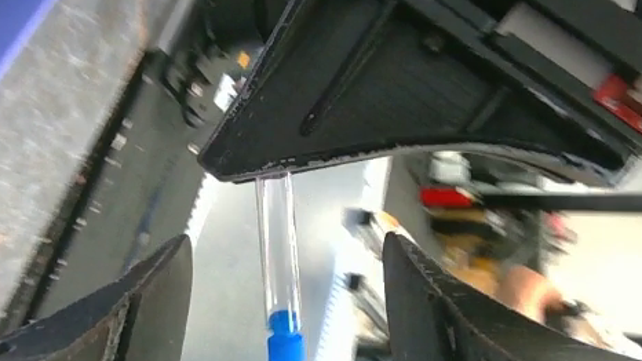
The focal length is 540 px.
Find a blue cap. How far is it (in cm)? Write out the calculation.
Pixel: (287, 352)
Opposite edges: (267, 349), (303, 349)
Size in pixels = 303 − 267 = 36 px
Real size ≈ 1.2 cm
Distance from the camera = focal length × real size ÷ size in pixels = 540 × 1.2 ÷ 36 = 18.0 cm
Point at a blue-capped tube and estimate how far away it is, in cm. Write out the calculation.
Pixel: (277, 226)
Opposite edges: (262, 272), (297, 270)
Size in pixels = √((297 − 262)² + (272 − 270)²) = 35 px
Real size ≈ 1.2 cm
Distance from the camera = focal length × real size ÷ size in pixels = 540 × 1.2 ÷ 35 = 18.5 cm
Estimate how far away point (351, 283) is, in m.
0.88
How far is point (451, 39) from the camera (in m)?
0.14
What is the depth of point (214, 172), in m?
0.18
